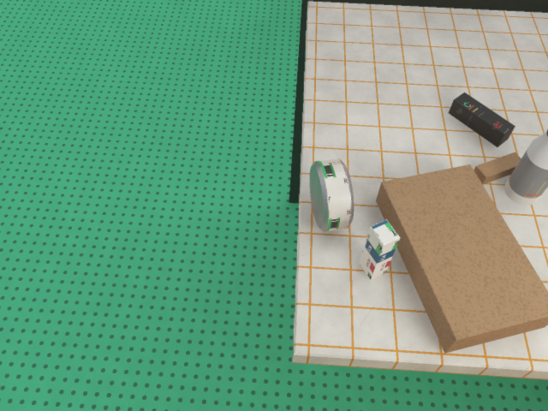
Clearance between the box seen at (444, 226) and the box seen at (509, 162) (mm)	25
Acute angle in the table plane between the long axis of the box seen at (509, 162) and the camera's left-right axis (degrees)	23
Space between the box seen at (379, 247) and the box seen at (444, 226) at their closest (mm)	26
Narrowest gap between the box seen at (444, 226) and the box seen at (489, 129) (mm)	91
